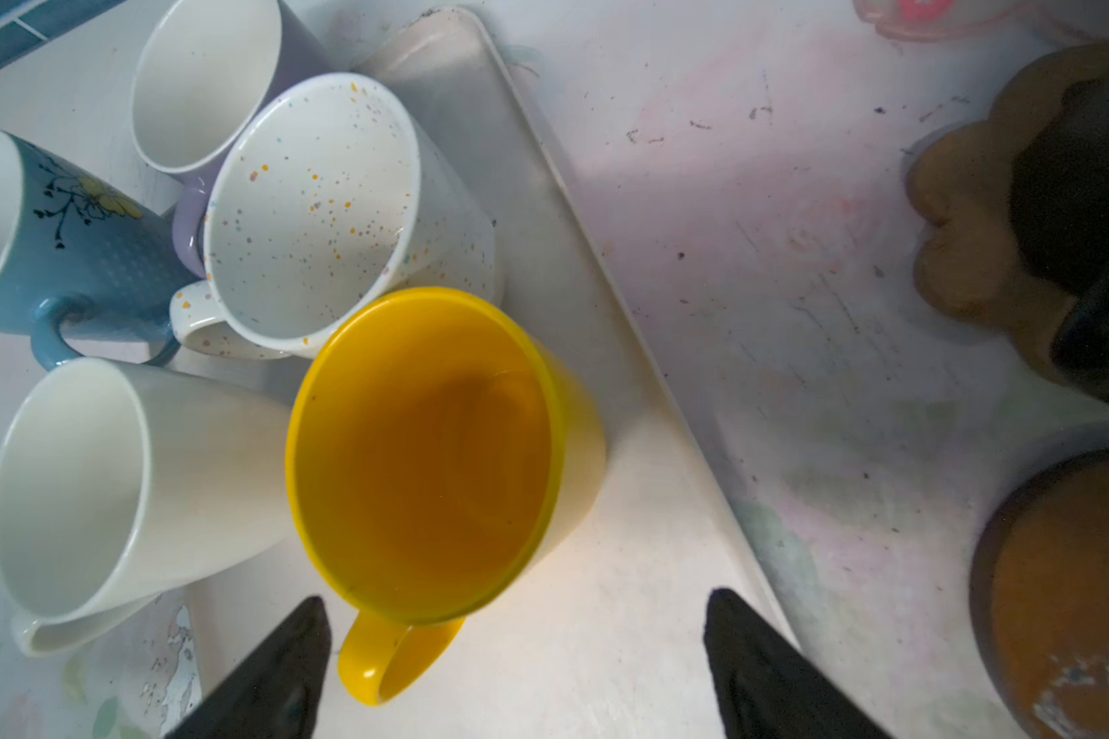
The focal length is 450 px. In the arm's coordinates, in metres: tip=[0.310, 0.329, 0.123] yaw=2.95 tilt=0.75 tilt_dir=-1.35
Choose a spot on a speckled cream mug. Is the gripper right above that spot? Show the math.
Speckled cream mug: at (314, 214)
Where the gripper would land: (596, 533)
Gap right in the image ≈ -0.106 m
Gap up in the image ≈ 0.124 m
Image right, in the arm's axes = (cos(yaw), sin(yaw)) = (cos(2.95), sin(2.95)) = (-0.982, 0.190)
Image up, in the arm's axes = (-sin(yaw), cos(yaw)) = (-0.190, -0.982)
Move = gap right × image right + gap up × image up = -0.106 × (-0.982, 0.190) + 0.124 × (-0.190, -0.982) = (0.081, -0.142) m
Goal = tip + move = (0.310, 0.329) + (0.081, -0.142) = (0.391, 0.187) m
Length of the move = √(0.081² + (-0.142)²) = 0.163 m
Lined up (within 0.02 m)? 0.163 ≥ 0.02, so no
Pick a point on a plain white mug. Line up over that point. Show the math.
Plain white mug: at (73, 488)
Where the gripper would land: (596, 533)
Gap right in the image ≈ -0.182 m
Gap up in the image ≈ 0.017 m
Image right, in the arm's axes = (cos(yaw), sin(yaw)) = (cos(2.95), sin(2.95)) = (-0.982, 0.190)
Image up, in the arm's axes = (-sin(yaw), cos(yaw)) = (-0.190, -0.982)
Move = gap right × image right + gap up × image up = -0.182 × (-0.982, 0.190) + 0.017 × (-0.190, -0.982) = (0.175, -0.051) m
Goal = tip + move = (0.310, 0.329) + (0.175, -0.051) = (0.485, 0.278) m
Length of the move = √(0.175² + (-0.051)²) = 0.182 m
Lined up already (within 0.02 m)? 0.182 ≥ 0.02, so no
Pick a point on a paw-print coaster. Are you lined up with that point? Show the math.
Paw-print coaster: at (959, 233)
Where the gripper would land: (596, 533)
Gap right in the image ≈ 0.140 m
Gap up in the image ≈ 0.110 m
Image right, in the arm's axes = (cos(yaw), sin(yaw)) = (cos(2.95), sin(2.95)) = (-0.982, 0.190)
Image up, in the arm's axes = (-sin(yaw), cos(yaw)) = (-0.190, -0.982)
Move = gap right × image right + gap up × image up = 0.140 × (-0.982, 0.190) + 0.110 × (-0.190, -0.982) = (-0.158, -0.081) m
Goal = tip + move = (0.310, 0.329) + (-0.158, -0.081) = (0.152, 0.248) m
Length of the move = √((-0.158)² + (-0.081)²) = 0.178 m
Lined up (within 0.02 m)? 0.178 ≥ 0.02, so no
